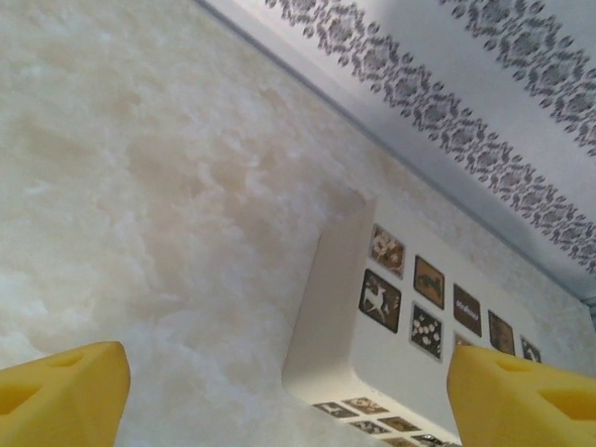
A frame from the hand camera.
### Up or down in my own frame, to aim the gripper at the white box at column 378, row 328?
Down.

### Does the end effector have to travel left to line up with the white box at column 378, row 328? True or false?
False.

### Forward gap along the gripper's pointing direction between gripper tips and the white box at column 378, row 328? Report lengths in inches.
6.0in.

